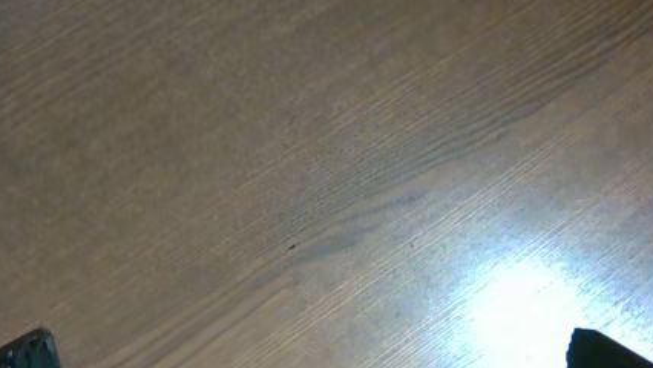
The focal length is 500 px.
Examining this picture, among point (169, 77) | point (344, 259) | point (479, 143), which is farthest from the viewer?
point (479, 143)

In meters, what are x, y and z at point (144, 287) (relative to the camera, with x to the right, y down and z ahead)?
(-0.108, 0.061, 0.291)

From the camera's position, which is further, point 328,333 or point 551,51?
point 551,51

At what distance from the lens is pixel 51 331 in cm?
27.9

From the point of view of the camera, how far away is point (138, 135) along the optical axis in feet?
0.954

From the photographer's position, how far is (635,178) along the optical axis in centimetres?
36.2

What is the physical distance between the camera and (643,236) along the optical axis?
14.30 inches

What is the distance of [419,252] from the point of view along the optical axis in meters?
0.327

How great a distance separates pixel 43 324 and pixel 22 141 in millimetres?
106

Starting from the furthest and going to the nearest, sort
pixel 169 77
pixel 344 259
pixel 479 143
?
1. pixel 479 143
2. pixel 344 259
3. pixel 169 77

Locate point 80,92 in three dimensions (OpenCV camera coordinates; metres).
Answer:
(-0.145, -0.054, 0.284)

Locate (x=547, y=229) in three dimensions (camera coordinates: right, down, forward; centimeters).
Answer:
(15.1, 3.1, 34.7)

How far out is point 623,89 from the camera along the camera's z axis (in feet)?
1.185

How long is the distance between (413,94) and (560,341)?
0.196 meters

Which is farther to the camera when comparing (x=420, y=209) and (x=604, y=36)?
(x=604, y=36)

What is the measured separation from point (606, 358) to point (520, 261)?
0.270 m

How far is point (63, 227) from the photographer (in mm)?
281

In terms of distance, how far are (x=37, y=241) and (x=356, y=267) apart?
191 mm

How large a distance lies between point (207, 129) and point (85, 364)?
155 millimetres

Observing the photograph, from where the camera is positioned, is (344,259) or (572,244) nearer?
(344,259)

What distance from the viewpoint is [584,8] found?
0.356m

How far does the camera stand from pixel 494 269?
339 millimetres

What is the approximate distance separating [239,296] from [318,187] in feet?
0.270
